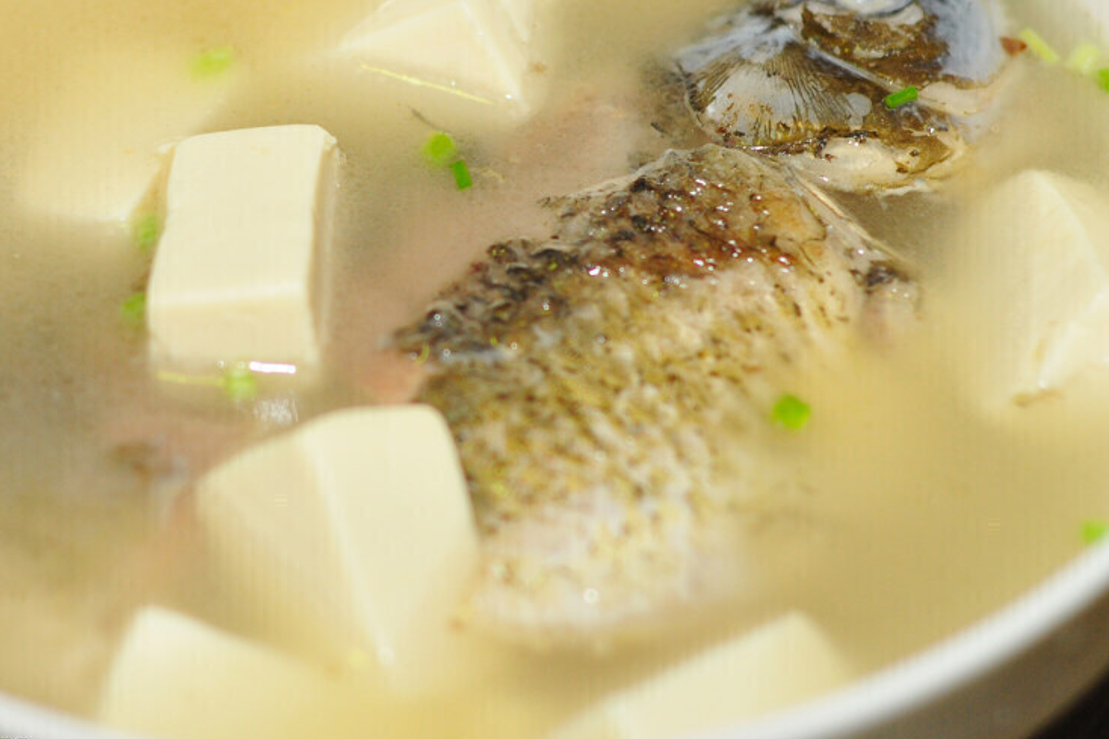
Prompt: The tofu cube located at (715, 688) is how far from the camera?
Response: 0.242m

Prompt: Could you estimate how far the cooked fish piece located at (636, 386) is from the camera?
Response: 0.262m

